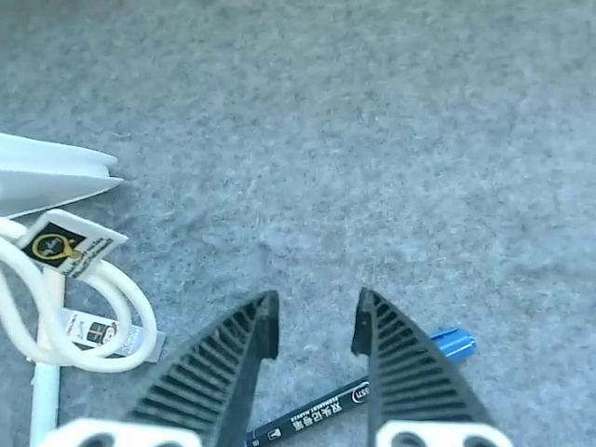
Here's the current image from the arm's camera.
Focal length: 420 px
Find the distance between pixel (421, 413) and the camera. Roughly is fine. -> 8 centimeters
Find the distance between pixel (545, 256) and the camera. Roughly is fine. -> 21 centimeters
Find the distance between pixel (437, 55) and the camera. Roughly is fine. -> 27 centimeters
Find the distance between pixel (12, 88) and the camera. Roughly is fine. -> 33 centimeters
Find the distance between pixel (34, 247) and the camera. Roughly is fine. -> 15 centimeters
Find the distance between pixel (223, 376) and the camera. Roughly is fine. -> 9 centimeters
